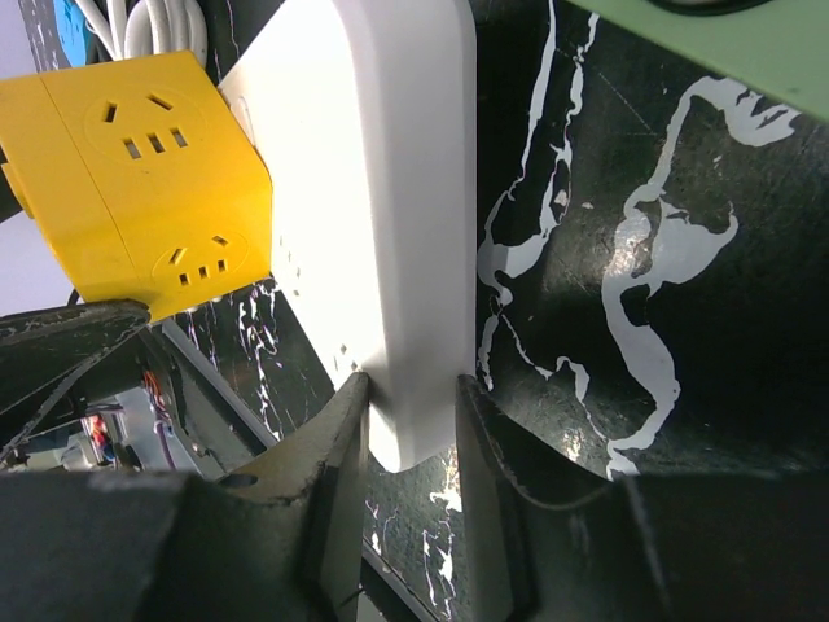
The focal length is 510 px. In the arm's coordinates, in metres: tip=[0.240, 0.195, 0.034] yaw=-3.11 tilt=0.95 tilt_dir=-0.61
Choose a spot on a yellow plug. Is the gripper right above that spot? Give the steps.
Yellow plug: pixel (143, 182)
Spot straight below the gripper: (470, 358)
Error right in the image ≈ -0.051 m
Error up in the image ≈ 0.058 m
Image right, in the arm's axes = (cos(yaw), sin(yaw)) = (cos(-3.11), sin(-3.11)) = (-1.000, -0.032)
Image up, in the arm's axes = (-sin(yaw), cos(yaw)) = (0.032, -1.000)
Move = error right × image right + error up × image up = -0.051 × (-1.000, -0.032) + 0.058 × (0.032, -1.000) = (0.053, -0.056) m
Goal = tip + move = (0.240, 0.195) + (0.053, -0.056) = (0.293, 0.139) m
Distance to move = √(0.053² + (-0.056)²) = 0.077 m
Lined up (within 0.02 m)? 0.077 ≥ 0.02, so no
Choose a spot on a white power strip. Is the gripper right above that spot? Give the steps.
White power strip: pixel (350, 93)
Spot straight below the gripper: (470, 358)
Error right in the image ≈ 0.015 m (measured parallel to the ground, though from here the point appears left of the landing spot)
Error up in the image ≈ 0.077 m
Image right, in the arm's axes = (cos(yaw), sin(yaw)) = (cos(-3.11), sin(-3.11)) = (-1.000, -0.032)
Image up, in the arm's axes = (-sin(yaw), cos(yaw)) = (0.032, -1.000)
Move = error right × image right + error up × image up = 0.015 × (-1.000, -0.032) + 0.077 × (0.032, -1.000) = (-0.013, -0.077) m
Goal = tip + move = (0.240, 0.195) + (-0.013, -0.077) = (0.227, 0.118) m
Distance to move = √((-0.013)² + (-0.077)²) = 0.078 m
Lined up (within 0.02 m)? 0.078 ≥ 0.02, so no
